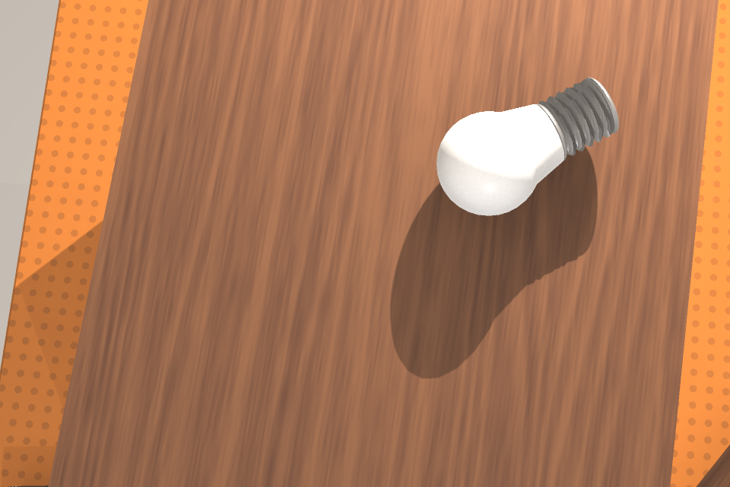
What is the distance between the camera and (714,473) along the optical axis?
0.736 m

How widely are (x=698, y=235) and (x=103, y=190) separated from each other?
1.369 feet

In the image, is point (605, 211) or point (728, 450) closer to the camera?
point (605, 211)

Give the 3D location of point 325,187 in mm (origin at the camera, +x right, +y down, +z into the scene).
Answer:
(-17, -23, 474)

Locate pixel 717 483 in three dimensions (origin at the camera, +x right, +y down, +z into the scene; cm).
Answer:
(22.2, 15.1, 71.3)

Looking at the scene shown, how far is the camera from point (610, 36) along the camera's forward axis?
0.487 metres

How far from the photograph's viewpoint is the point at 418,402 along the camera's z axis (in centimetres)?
45.6

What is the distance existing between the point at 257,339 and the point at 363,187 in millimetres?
77

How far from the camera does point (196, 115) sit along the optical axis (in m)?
0.481

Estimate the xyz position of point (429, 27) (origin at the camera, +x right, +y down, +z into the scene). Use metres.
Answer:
(0.028, -0.093, 0.488)

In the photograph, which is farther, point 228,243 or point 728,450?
point 728,450

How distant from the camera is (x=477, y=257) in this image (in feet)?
1.536

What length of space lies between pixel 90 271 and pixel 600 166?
0.425m

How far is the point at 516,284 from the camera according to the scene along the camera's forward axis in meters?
0.466

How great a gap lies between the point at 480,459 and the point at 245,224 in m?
0.135

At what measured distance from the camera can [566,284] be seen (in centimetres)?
46.6

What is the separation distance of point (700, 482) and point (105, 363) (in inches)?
17.73

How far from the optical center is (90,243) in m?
0.788

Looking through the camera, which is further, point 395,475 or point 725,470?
point 725,470

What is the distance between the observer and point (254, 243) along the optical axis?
1.540 ft

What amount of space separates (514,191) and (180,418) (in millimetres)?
161
